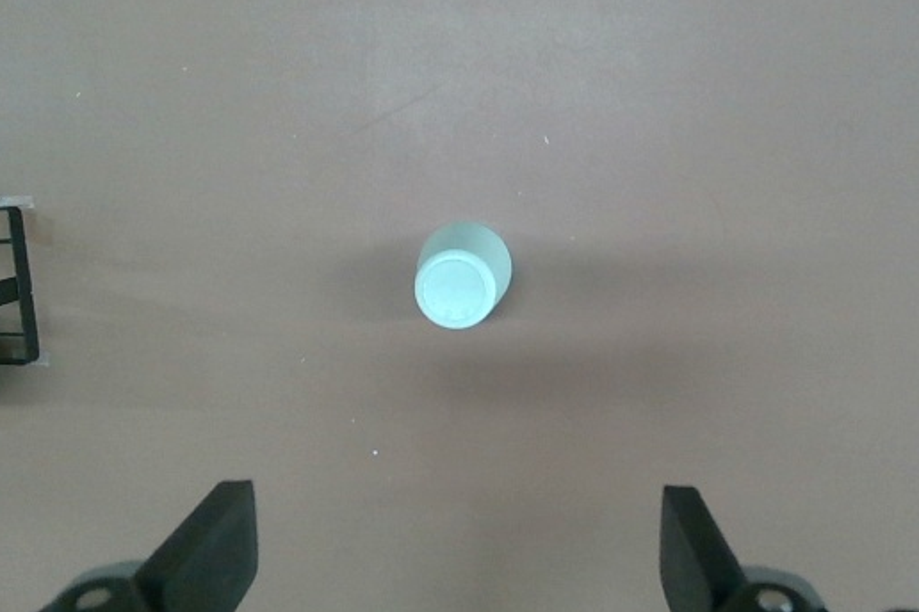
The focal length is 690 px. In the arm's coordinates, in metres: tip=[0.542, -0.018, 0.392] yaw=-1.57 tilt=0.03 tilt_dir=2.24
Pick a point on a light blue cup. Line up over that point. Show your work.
Light blue cup: pixel (465, 262)
Going straight down, the gripper lands at: (505, 265)
Offset right in the picture ≈ -0.025 m
Offset up in the picture ≈ 0.011 m
Picture right, in the arm's axes = (cos(yaw), sin(yaw)) = (cos(-1.57), sin(-1.57)) = (0.001, -1.000)
Picture up, in the arm's axes = (-sin(yaw), cos(yaw)) = (1.000, 0.001)
Move = offset right * picture right + offset up * picture up = -0.025 * (0.001, -1.000) + 0.011 * (1.000, 0.001) = (0.011, 0.025) m
Goal = tip + move = (0.542, -0.018) + (0.011, 0.025) = (0.553, 0.007) m
Distance to move = sqrt(0.011^2 + 0.025^2) = 0.027 m
Already lined up (within 0.02 m)? 0.027 >= 0.02, so no
